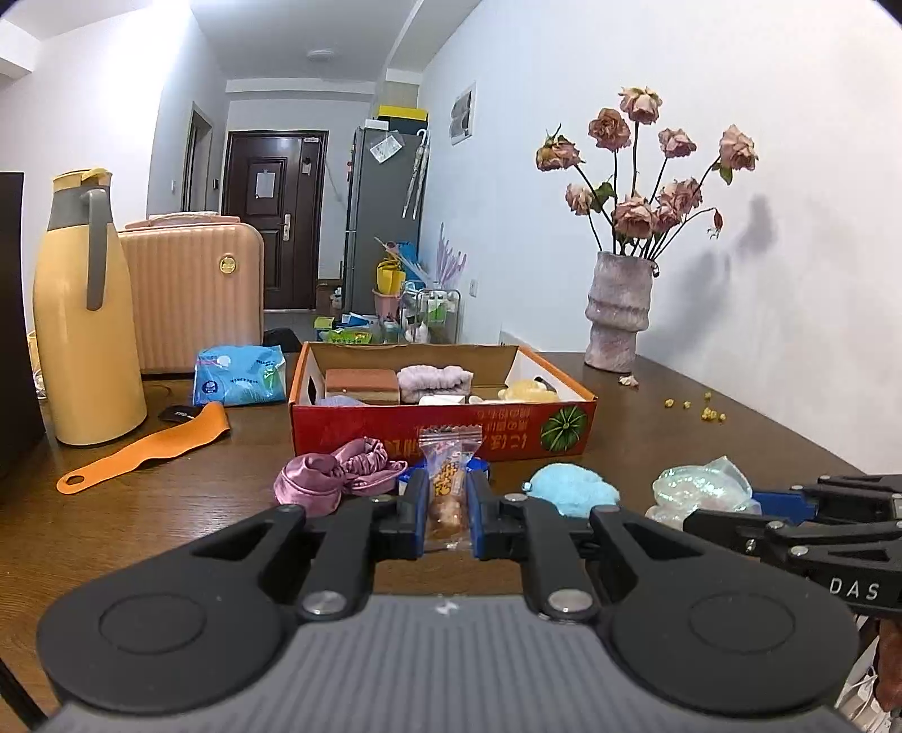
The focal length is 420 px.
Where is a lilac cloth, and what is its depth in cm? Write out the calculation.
Pixel: (434, 381)
Endpoints: (398, 386), (473, 377)
Span in pixels = √((473 - 398)² + (386 - 377)²) = 76 px
Physical span ≈ 10.3 cm
Depth = focal length · physical span / span in pixels = 420 · 10.3 / 76 = 56.9 cm
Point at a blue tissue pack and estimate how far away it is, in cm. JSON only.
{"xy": [240, 375], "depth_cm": 49.9}
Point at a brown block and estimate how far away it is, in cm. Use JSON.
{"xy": [361, 384], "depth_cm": 54.1}
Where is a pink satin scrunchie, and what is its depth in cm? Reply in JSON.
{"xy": [333, 474], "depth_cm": 32.4}
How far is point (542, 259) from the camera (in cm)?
148.6
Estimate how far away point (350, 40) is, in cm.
267.9
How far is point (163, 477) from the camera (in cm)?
33.2
